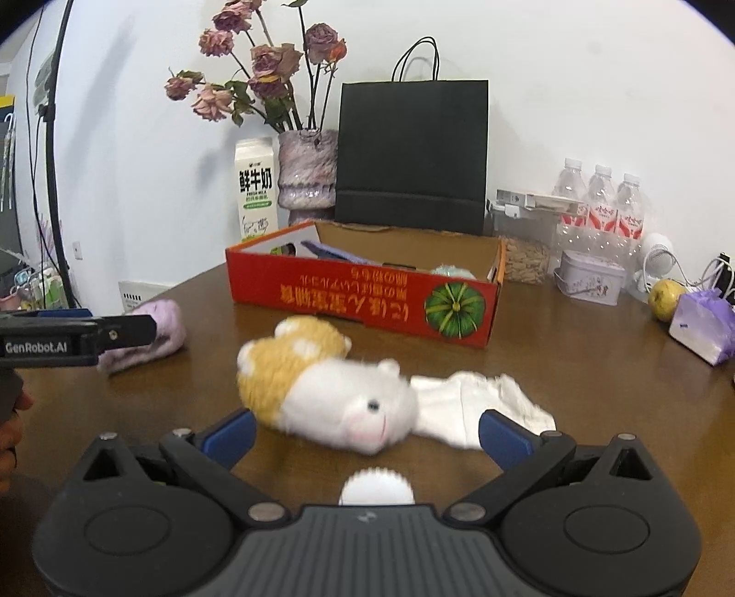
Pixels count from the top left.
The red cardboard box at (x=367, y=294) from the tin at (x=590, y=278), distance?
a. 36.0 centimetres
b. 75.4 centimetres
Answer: a
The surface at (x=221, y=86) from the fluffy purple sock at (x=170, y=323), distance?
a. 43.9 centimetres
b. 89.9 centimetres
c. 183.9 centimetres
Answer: a
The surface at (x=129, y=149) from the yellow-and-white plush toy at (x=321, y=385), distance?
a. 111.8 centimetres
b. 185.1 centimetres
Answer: a
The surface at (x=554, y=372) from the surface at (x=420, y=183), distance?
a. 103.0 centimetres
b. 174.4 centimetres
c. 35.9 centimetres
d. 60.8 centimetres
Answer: c
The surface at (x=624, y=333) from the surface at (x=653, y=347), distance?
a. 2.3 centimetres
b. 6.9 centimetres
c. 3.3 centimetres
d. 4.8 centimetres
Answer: d
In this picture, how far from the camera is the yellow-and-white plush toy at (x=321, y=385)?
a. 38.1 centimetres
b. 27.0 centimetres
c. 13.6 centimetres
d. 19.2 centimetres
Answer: d
